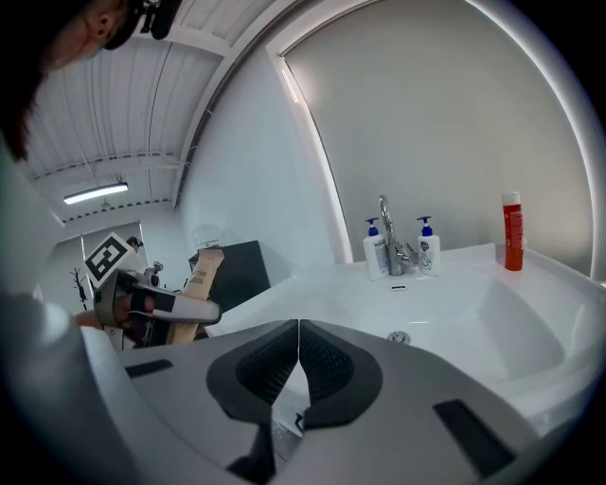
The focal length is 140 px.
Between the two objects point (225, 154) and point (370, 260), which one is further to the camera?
point (225, 154)

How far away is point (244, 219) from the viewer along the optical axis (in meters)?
1.003

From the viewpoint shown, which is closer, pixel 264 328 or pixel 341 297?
pixel 264 328

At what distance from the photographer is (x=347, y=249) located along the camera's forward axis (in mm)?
729

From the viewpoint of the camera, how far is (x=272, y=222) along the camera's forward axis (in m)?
0.835

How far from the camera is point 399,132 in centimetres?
46.5

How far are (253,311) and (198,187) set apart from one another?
1.869 metres

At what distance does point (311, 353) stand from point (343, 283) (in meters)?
0.460

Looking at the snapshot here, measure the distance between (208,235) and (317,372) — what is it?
1.375m

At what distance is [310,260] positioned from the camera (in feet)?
2.385

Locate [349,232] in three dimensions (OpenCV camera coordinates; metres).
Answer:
(0.246, -0.068, 0.714)

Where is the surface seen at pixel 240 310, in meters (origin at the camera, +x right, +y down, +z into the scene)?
(-0.240, 0.249, 0.501)

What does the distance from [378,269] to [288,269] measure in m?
0.525

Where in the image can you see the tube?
(513, 233)

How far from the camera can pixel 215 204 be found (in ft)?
4.182

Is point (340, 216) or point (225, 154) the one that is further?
point (225, 154)

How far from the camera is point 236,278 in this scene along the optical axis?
2.693 feet

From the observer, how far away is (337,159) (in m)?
0.662
